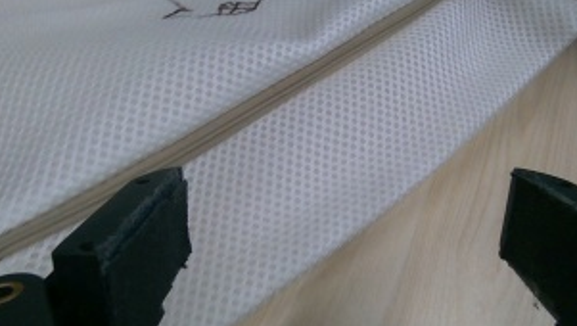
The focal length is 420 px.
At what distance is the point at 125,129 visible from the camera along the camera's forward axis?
0.475ft

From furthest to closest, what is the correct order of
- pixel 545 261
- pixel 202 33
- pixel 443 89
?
pixel 443 89 → pixel 202 33 → pixel 545 261

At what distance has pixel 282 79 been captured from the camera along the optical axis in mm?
177

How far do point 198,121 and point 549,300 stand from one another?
12.5 centimetres

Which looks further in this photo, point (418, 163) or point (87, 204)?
point (418, 163)

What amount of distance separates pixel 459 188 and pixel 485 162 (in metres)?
0.027

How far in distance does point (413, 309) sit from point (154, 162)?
4.46 inches

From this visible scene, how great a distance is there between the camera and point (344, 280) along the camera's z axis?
164 millimetres

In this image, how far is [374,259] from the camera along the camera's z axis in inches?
6.76

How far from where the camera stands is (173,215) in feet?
0.299

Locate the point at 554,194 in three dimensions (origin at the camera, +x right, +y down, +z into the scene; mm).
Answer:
(52, 6, 79)

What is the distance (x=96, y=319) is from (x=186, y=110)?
100 millimetres

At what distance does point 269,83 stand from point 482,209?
11.7 cm

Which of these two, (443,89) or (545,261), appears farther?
(443,89)

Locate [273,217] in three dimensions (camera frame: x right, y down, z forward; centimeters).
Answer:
(-0.6, 2.2, 16.7)

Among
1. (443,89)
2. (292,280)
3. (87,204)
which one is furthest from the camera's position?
(443,89)

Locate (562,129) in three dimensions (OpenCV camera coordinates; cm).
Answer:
(16.2, -2.0, 23.7)

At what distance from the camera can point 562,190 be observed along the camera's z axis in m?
0.079

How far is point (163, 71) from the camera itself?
0.534ft

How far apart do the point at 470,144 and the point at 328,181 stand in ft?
0.305

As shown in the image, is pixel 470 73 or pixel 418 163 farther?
pixel 470 73

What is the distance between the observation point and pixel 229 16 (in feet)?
0.728

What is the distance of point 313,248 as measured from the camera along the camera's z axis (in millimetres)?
163
